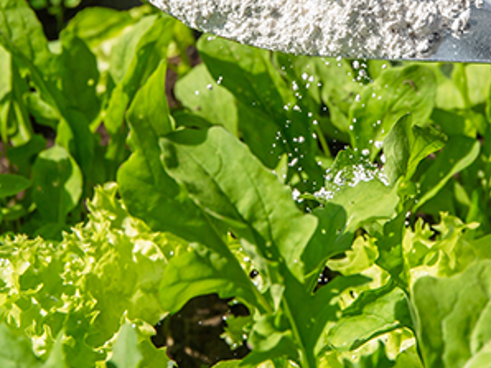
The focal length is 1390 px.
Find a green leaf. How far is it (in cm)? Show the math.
Position in the image: (177, 210)
Endpoints: (134, 98), (223, 296)
Size in the image = sqrt((223 - 134)^2 + (296 - 98)^2) = 217 px
Actual size ≈ 7.9 cm
Depth = focal length * actual size / size in the image = 1390 * 7.9 / 217 = 50.6 cm
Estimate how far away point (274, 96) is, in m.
0.649
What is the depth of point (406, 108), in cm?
60.7
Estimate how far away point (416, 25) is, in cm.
56.1
